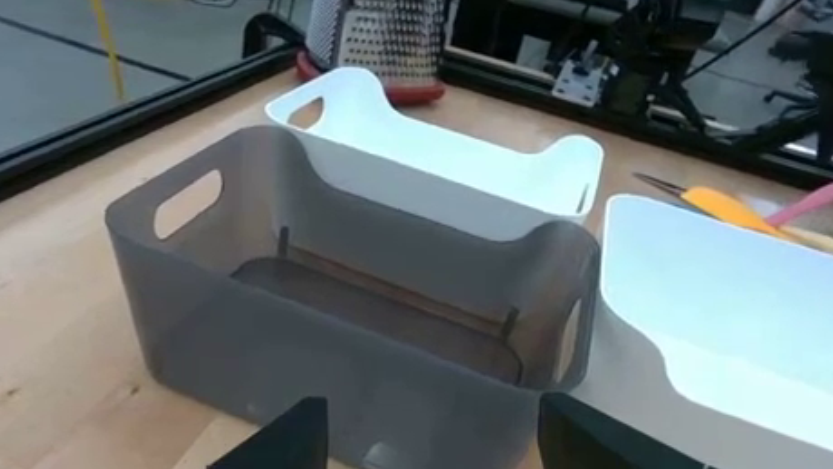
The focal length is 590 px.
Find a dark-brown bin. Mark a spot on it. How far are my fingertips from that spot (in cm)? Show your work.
Where the fingertips would meet: at (428, 414), depth ≈ 11.0 cm
Dark-brown bin: at (332, 325), depth ≈ 20.6 cm
Ahead = object depth − fingertip depth = 20.6 − 11.0 = 9.6 cm
Right of the fingertips ≈ -2.5 cm
Down from the fingertips ≈ -1.5 cm
Straight-line distance = √(ahead² + right² + down²) = √(9.6² + (-2.5)² + (-1.5)²) = 10.0 cm
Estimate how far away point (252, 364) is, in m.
0.236
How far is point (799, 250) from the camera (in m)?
0.316
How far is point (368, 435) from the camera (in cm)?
23.6
